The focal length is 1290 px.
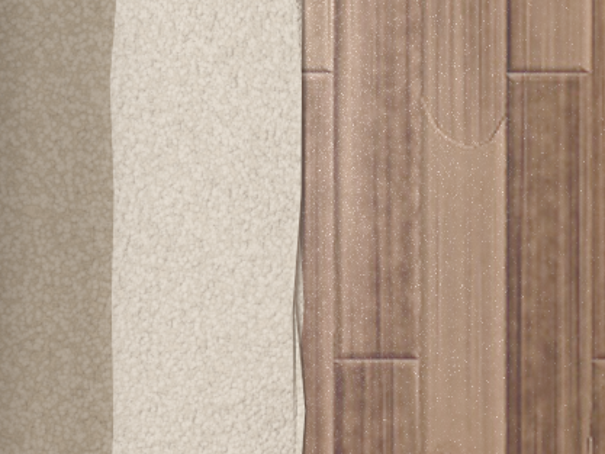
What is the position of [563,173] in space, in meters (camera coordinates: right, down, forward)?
(0.26, -0.05, 1.29)

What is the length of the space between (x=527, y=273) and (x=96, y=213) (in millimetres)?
434

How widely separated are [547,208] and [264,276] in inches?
11.5

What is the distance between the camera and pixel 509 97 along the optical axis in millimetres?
1287

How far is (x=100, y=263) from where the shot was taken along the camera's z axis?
1.28 meters

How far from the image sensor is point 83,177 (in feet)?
4.18

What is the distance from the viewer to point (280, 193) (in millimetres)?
1278

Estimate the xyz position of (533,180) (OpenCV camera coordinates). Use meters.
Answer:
(0.23, -0.05, 1.29)

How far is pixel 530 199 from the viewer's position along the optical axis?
1291mm

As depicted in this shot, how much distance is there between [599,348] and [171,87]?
0.50 meters

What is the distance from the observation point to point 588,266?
1.29 m

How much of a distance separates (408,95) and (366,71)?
5 cm

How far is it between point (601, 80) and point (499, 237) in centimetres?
19

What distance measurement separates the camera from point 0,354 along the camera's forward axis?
128 centimetres

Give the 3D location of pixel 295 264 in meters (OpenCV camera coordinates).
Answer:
(-0.01, 0.04, 1.28)

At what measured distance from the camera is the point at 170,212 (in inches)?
50.3

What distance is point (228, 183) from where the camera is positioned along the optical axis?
1.27 metres

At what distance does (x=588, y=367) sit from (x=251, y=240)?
1.18 ft
